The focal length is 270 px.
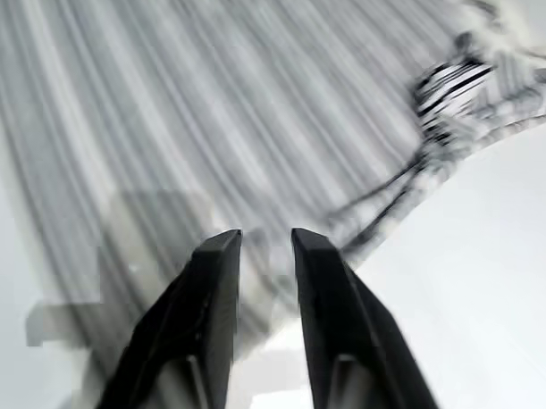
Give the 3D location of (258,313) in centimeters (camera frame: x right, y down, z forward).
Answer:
(-0.7, 5.0, 12.1)

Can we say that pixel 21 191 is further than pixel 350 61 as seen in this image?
No

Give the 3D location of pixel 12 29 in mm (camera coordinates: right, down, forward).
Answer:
(-163, -109, 168)

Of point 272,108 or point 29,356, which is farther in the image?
point 272,108

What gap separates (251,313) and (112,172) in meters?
0.100

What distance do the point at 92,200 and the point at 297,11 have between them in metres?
0.205

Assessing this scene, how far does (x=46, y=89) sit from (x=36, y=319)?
125mm

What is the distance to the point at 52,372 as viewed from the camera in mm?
103

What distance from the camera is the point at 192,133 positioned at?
15.9 centimetres

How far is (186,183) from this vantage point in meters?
0.145

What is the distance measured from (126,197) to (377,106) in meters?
0.168

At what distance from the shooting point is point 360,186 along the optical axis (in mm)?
162

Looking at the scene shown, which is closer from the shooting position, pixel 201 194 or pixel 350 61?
pixel 201 194

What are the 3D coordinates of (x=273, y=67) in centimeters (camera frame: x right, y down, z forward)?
(0.0, -9.3, 19.1)

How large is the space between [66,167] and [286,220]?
0.115 metres

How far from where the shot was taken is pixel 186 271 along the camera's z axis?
0.234ft

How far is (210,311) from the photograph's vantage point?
0.204ft

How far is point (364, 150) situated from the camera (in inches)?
6.85

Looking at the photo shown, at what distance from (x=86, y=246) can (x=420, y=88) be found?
0.770ft

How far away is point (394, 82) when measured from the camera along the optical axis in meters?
0.204

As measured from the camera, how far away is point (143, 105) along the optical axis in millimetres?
161
